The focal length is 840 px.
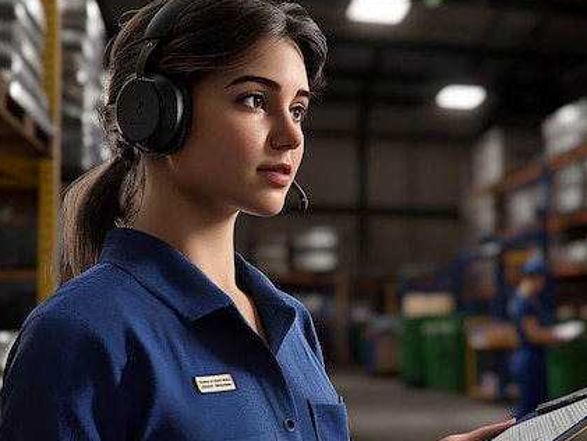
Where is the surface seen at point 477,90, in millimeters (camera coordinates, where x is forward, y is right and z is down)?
(16120, 3583, -2541)

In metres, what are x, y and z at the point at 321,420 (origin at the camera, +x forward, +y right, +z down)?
(1.14, 0.04, 0.27)

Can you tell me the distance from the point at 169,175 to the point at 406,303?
563 inches

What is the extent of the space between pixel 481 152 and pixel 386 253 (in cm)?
629

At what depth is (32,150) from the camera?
3263 millimetres

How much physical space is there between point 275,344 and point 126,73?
44 centimetres

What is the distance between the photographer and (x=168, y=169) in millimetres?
1151

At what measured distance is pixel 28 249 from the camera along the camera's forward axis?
4.59m

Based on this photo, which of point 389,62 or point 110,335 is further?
point 389,62

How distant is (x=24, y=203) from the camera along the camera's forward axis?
4.23 metres

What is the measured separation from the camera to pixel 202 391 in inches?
38.9

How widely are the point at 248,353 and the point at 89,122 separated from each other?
3048 millimetres

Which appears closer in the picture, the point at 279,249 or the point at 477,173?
the point at 477,173

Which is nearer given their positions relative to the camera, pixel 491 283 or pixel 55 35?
pixel 55 35

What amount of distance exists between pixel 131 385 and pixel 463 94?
15966mm

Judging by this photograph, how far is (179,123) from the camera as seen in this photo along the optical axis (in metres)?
1.07

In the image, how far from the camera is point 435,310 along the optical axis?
1495 cm

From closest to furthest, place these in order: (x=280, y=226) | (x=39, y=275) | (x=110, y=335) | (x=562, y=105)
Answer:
(x=110, y=335) < (x=39, y=275) < (x=562, y=105) < (x=280, y=226)

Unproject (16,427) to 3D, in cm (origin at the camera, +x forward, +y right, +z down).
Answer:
(90, -29, 22)

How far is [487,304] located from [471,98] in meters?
4.16

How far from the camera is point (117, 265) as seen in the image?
3.50 feet

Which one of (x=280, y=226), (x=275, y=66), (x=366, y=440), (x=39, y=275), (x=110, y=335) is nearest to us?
(x=110, y=335)

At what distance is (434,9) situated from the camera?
14622 millimetres
